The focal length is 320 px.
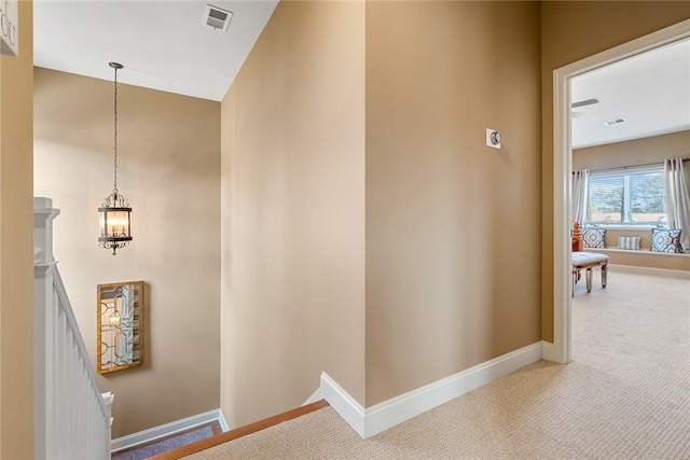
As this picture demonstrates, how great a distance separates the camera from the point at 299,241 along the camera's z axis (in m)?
2.12

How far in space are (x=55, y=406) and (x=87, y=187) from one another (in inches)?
133

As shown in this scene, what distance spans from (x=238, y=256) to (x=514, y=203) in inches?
111

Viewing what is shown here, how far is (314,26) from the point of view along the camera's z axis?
6.36 ft

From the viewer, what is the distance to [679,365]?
2217 mm

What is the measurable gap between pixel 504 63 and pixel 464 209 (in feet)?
3.33

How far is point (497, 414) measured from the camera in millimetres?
1646

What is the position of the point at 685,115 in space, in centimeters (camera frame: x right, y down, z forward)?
(560, -188, 534)

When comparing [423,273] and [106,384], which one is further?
[106,384]

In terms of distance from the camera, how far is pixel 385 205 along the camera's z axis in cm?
153

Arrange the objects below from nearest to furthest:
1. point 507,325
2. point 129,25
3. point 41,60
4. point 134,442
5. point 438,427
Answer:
1. point 438,427
2. point 507,325
3. point 129,25
4. point 41,60
5. point 134,442

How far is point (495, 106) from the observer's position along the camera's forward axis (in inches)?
79.0

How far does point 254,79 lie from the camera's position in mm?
3018

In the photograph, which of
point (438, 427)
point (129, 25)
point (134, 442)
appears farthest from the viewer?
point (134, 442)

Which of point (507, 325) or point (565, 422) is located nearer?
point (565, 422)

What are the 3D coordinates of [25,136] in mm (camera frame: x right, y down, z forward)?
(-928, -272, 941)

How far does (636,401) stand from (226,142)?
4.39 meters

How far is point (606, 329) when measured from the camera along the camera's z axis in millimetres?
3016

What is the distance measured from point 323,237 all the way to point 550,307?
168 centimetres

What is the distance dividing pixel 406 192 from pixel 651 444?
155 centimetres

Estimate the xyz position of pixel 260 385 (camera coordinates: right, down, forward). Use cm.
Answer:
(-77, 140, 293)

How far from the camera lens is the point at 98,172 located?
380cm
